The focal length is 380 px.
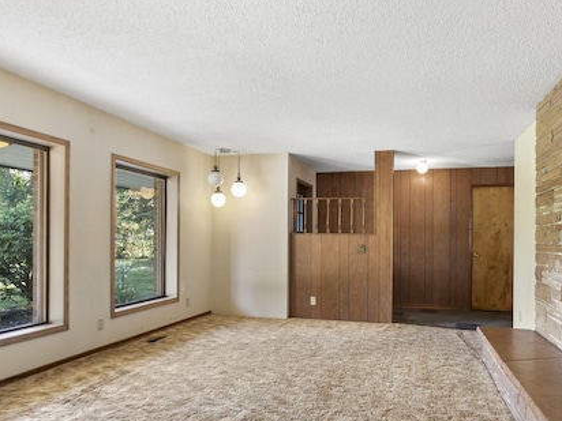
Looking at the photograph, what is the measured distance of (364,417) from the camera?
231 cm

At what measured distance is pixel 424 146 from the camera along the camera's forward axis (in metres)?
5.10

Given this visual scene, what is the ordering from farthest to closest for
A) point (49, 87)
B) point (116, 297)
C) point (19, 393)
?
point (116, 297) → point (49, 87) → point (19, 393)

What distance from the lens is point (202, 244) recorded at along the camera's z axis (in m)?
5.66

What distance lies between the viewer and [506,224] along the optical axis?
20.0ft

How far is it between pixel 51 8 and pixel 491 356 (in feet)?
12.1

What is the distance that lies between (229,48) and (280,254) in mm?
3432

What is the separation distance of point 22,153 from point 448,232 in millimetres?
5945

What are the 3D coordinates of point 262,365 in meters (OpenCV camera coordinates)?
(-0.16, 1.41, 3.37)

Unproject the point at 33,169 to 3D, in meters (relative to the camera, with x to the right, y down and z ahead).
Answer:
(-2.14, -0.34, 3.52)

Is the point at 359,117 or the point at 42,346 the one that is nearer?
the point at 42,346

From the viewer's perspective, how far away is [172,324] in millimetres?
4956

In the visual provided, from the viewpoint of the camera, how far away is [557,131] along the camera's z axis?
2.90 metres

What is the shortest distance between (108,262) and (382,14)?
3372 mm

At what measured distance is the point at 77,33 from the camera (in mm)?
2465

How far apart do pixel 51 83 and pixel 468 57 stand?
319cm

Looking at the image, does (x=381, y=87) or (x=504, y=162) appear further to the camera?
(x=504, y=162)

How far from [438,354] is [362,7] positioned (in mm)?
3145

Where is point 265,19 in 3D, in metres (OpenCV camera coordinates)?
(-0.08, -1.06, 2.26)

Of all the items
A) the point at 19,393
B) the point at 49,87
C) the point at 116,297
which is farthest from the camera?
the point at 116,297

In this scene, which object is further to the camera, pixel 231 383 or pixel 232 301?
pixel 232 301

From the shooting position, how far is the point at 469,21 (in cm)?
218

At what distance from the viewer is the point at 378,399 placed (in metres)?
2.58
